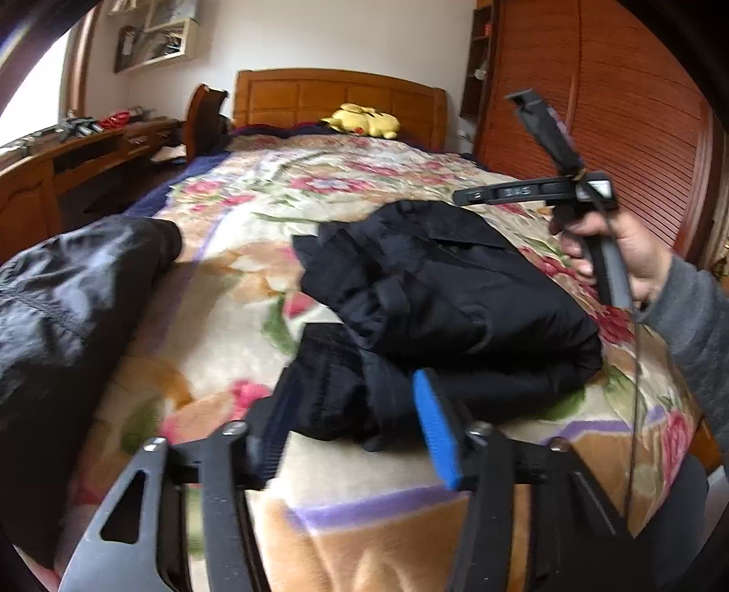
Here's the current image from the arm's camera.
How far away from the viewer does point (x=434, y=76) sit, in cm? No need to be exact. 139
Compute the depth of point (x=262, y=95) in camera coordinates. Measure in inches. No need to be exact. 49
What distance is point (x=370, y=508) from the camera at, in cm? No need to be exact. 11
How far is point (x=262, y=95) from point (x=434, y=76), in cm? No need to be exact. 115
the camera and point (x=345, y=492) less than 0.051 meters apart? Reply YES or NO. NO
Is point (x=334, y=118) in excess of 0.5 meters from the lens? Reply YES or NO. YES
